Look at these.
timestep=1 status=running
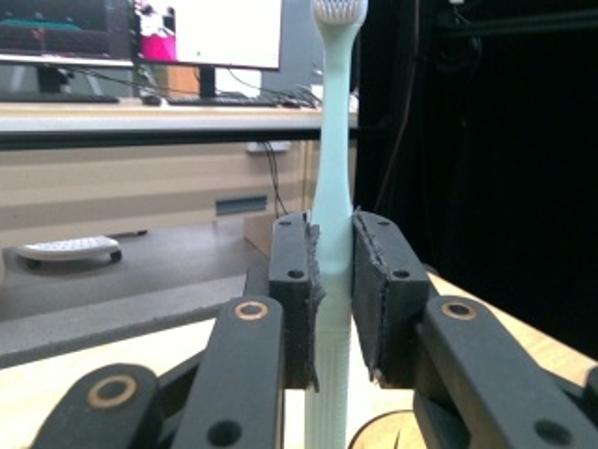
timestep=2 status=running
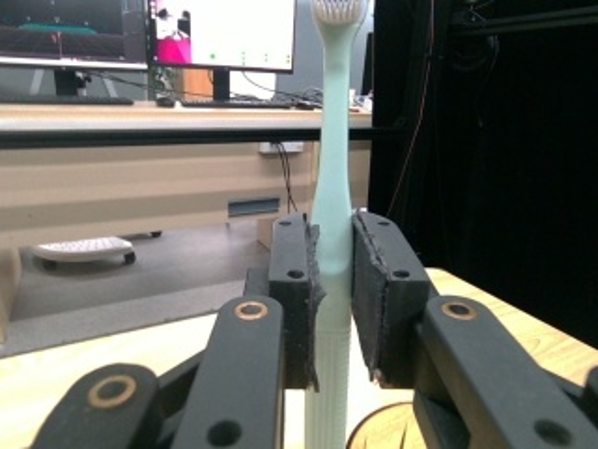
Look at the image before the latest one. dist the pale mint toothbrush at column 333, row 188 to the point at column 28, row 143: 1.069 m
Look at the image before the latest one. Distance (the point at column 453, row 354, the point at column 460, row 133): 1.505 m
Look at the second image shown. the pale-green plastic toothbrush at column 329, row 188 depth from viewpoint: 0.095 m
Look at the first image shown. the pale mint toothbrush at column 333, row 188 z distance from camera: 0.095 m
